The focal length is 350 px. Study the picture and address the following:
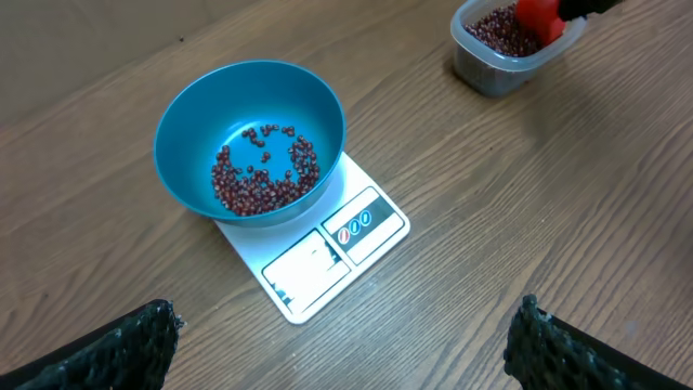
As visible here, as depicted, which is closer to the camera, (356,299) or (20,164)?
(356,299)

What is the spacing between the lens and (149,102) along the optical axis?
459mm

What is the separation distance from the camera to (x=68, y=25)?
0.420m

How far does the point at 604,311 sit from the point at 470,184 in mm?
173

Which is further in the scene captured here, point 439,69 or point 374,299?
point 439,69

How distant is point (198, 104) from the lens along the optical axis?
340 millimetres

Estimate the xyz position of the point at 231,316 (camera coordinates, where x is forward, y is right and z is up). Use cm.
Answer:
(33.5, -11.1, -11.6)

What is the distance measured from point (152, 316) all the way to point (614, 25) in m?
0.660

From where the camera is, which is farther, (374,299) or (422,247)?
(422,247)

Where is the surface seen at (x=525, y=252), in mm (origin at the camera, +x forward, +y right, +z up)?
(356, 181, -58)

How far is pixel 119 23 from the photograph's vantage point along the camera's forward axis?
1.482ft

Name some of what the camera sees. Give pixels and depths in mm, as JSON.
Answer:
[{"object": "bowl", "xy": [178, 141], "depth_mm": 325}, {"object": "scale", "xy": [324, 260], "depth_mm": 338}]

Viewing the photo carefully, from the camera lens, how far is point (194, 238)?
1.218 feet

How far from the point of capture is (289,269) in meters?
0.333

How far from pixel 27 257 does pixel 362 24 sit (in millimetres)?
501

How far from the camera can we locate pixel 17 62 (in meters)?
0.415

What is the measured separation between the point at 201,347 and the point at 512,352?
0.305 meters

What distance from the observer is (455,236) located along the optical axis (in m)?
0.366
